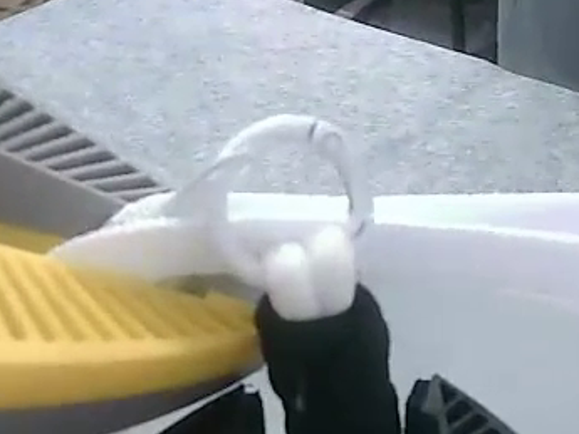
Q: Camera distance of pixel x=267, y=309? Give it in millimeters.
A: 113
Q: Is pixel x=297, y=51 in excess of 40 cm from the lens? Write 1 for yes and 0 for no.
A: 1
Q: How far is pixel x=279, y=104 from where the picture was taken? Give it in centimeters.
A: 54.0
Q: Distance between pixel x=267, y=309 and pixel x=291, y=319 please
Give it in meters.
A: 0.005
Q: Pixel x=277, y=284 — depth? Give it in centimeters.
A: 11.0
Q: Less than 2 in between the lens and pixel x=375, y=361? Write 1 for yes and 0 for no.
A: 0
